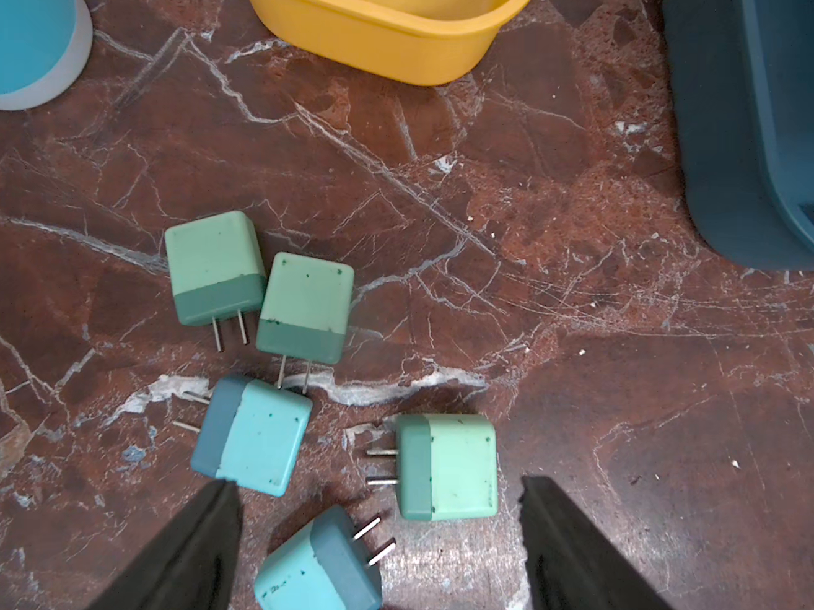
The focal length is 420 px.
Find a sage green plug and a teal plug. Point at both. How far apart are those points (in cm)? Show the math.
Sage green plug: pixel (213, 252), depth ≈ 20.1 cm
Teal plug: pixel (316, 587), depth ≈ 18.3 cm
Gap in the image plane ≈ 14.8 cm
Depth gap = 20.1 − 18.3 = 1.8 cm
Total distance = √(gap in the image plane² + depth gap²) = √(14.8² + 1.8²) = 14.9 cm
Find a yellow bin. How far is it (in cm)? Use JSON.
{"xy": [411, 27], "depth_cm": 17.8}
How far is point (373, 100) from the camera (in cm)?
24.3
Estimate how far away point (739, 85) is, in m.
0.192
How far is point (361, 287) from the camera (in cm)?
22.8
